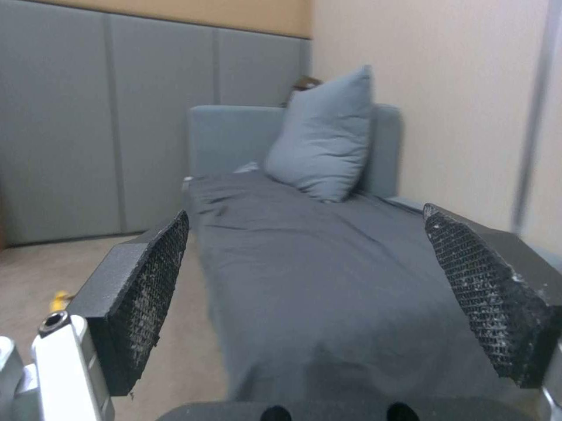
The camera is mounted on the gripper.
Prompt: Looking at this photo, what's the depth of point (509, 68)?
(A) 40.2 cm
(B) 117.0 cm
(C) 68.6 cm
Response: (C) 68.6 cm

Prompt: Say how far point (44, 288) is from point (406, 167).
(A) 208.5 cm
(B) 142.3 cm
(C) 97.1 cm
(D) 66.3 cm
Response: (B) 142.3 cm

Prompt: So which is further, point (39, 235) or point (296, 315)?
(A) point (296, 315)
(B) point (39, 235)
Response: (B) point (39, 235)

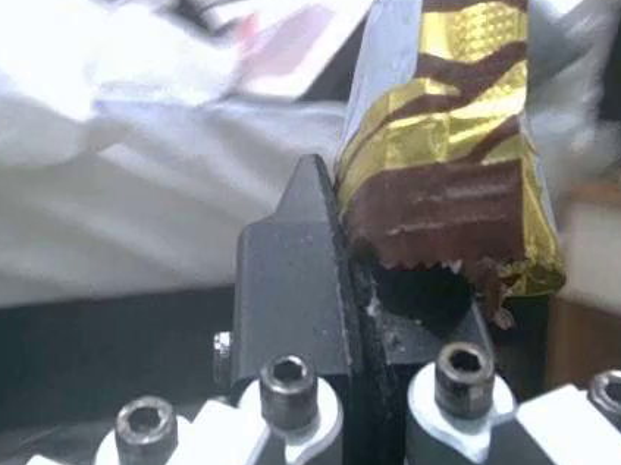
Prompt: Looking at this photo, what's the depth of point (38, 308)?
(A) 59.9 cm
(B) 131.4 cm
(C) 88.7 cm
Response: (C) 88.7 cm

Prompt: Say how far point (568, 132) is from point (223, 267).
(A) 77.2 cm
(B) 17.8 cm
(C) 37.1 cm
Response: (A) 77.2 cm

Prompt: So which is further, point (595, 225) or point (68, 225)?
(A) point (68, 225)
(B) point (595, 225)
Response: (B) point (595, 225)

